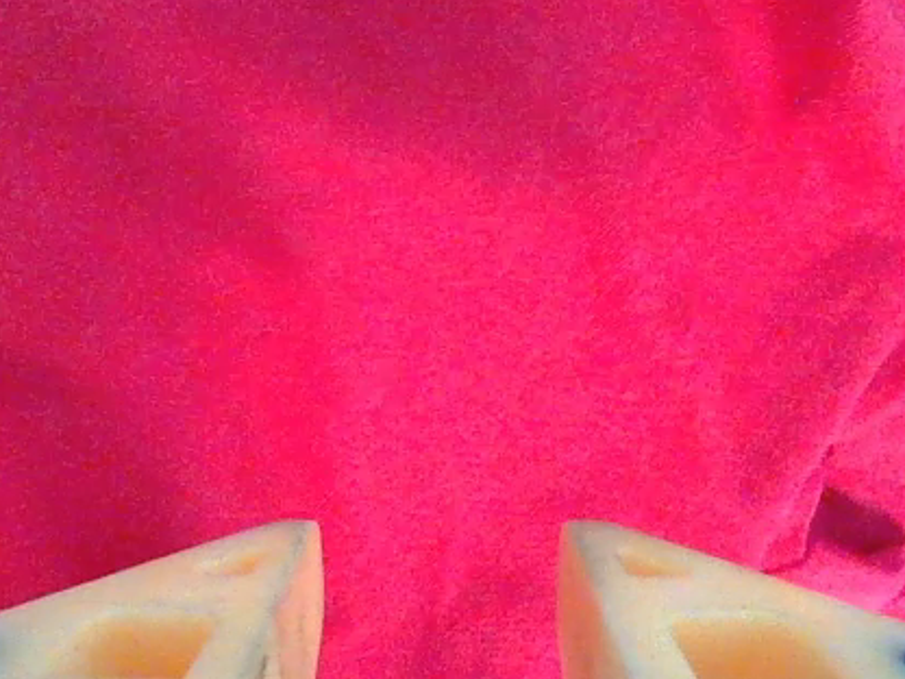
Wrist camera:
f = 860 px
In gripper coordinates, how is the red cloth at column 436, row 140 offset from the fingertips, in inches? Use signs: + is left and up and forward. [+0.0, +1.1, +1.7]
